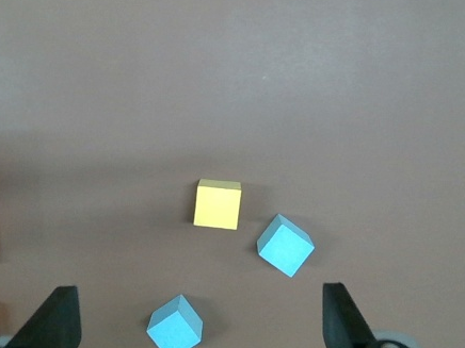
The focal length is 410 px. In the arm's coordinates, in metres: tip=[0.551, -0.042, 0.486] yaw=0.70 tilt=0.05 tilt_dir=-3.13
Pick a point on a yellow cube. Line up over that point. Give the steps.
Yellow cube: at (219, 198)
Spot straight below the gripper: (230, 149)
Gap right in the picture ≈ -0.017 m
Gap up in the picture ≈ -0.063 m
Picture right, in the arm's axes = (cos(yaw), sin(yaw)) = (cos(0.70), sin(0.70)) = (0.765, 0.644)
Picture up, in the arm's axes = (-sin(yaw), cos(yaw)) = (-0.644, 0.765)
Move = gap right × picture right + gap up × picture up = -0.017 × (0.765, 0.644) + (-0.063) × (-0.644, 0.765) = (0.028, -0.059) m
Target = tip + move = (0.551, -0.042) + (0.028, -0.059) = (0.579, -0.101) m
Distance to move = √(0.028² + (-0.059)²) = 0.065 m
Lined up before the move (within 0.02 m)? 0.065 ≥ 0.02, so no
